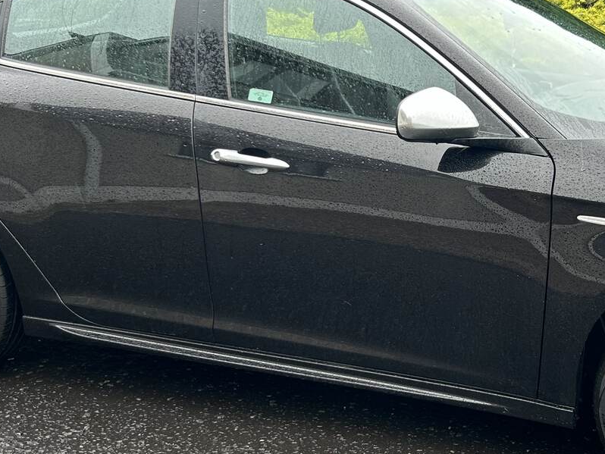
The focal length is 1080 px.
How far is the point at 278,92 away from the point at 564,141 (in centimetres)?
100

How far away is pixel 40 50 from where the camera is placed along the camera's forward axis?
168 inches

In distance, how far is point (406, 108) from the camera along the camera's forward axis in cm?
324

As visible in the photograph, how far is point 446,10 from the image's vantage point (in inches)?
145

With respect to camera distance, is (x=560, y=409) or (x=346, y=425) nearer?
(x=560, y=409)

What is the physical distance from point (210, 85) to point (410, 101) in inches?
33.7

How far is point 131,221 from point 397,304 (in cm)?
106

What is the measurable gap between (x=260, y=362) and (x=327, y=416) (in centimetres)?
35

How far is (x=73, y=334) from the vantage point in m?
4.28

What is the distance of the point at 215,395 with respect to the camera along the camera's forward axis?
427cm

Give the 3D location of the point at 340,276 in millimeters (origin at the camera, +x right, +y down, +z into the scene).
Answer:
(127, 163, 3576)

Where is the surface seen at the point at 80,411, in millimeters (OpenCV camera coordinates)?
(-821, 695, 4215)

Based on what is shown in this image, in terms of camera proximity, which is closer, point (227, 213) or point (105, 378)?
point (227, 213)

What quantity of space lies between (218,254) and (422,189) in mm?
824

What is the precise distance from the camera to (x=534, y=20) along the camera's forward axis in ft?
13.1

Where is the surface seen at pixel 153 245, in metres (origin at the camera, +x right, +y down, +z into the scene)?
(-0.52, 0.07, 3.94)

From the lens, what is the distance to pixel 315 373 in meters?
3.74

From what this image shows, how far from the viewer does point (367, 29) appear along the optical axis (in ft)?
11.8

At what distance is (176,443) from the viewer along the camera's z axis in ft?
12.7

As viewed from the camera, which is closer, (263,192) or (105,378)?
(263,192)

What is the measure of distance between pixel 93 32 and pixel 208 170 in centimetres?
79
